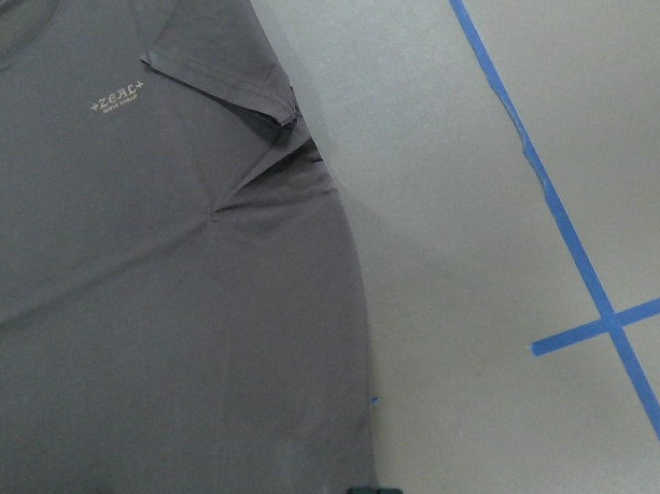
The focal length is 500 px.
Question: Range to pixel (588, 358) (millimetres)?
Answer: 340mm

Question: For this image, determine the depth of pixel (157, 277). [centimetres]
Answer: 39.2cm

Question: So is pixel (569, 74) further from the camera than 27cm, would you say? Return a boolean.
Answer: True

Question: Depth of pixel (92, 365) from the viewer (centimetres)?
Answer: 38.3cm

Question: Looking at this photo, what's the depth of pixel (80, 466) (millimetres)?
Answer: 364mm

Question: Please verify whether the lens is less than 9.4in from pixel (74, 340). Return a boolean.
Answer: False

